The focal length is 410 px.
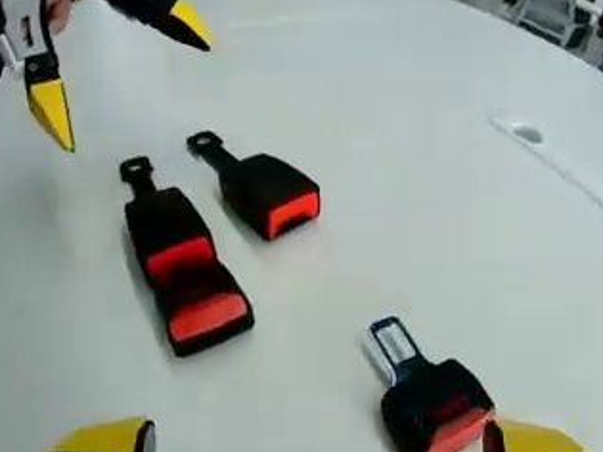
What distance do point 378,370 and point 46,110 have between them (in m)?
0.264

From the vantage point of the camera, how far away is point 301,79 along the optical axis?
51.5cm

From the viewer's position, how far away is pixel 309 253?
11.65 inches

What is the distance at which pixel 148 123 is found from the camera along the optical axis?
420mm

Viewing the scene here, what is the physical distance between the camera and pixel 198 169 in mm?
362

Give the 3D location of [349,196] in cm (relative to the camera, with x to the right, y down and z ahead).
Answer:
(4.1, -2.6, 35.1)

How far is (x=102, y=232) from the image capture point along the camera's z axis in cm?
29.7

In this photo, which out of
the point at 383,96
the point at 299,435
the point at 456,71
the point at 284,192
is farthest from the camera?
the point at 456,71

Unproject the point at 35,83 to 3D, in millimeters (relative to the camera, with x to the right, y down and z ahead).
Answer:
(-171, -97, 211)

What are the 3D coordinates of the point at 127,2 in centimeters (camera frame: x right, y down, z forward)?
(-13.0, -17.2, 25.4)

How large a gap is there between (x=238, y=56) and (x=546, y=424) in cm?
58.0

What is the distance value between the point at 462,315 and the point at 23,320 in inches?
12.15

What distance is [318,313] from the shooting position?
0.847ft

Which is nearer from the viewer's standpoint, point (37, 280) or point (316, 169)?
point (37, 280)

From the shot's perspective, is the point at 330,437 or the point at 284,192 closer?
the point at 330,437

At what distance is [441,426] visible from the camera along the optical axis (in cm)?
17.8

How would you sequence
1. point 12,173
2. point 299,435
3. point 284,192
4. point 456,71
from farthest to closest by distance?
point 456,71 → point 12,173 → point 284,192 → point 299,435

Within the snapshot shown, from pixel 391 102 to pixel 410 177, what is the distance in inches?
6.44

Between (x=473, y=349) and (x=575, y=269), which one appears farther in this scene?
(x=575, y=269)

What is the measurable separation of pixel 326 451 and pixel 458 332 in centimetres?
12.3

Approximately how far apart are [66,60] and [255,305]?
60.5cm

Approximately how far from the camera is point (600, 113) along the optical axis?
1.929 feet

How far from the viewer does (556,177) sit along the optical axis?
1.395 feet
